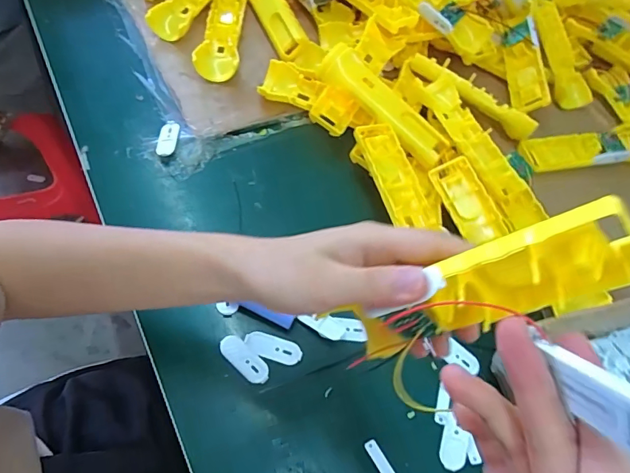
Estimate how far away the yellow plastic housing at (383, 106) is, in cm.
49.4
